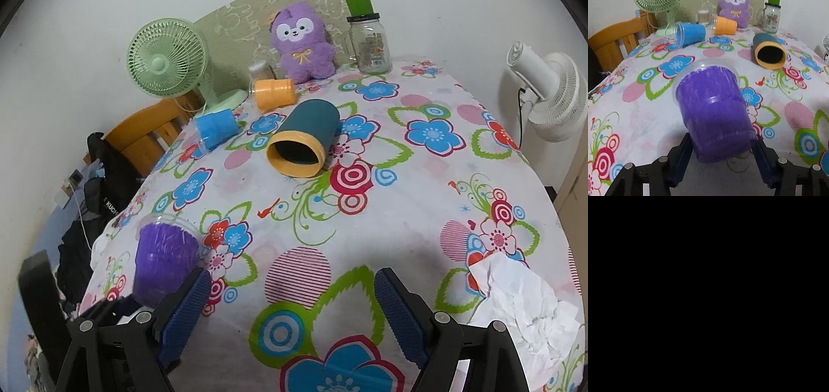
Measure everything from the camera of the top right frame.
Prompt: How far off is the orange cup at pixel (725, 25) from whoever took this picture, in cm? Return JSON.
Response: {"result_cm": 35.5}

Prompt: Which of these is closer to the viewer: the purple plush toy at pixel (734, 6) or the table at pixel (660, 115)? Return JSON.
Response: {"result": "table"}

Prompt: Estimate the distance from the camera to the purple cup at pixel (714, 114). I need it in cm. Return JSON.
Response: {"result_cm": 9.0}

Prompt: From the camera, how far is the dark green tumbler at pixel (769, 53), in cm? Return JSON.
Response: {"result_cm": 25.7}

Prompt: Tell me the distance from the viewpoint to the blue cup at pixel (691, 34). I need it in cm. Return JSON.
Response: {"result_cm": 30.2}

Prompt: Depth to the spot at pixel (681, 48), please. I need it in cm. Return JSON.
Response: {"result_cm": 32.2}

Prompt: In this picture, how far from the camera is the spot at pixel (661, 72), in cm? Return JSON.
Response: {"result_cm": 24.4}

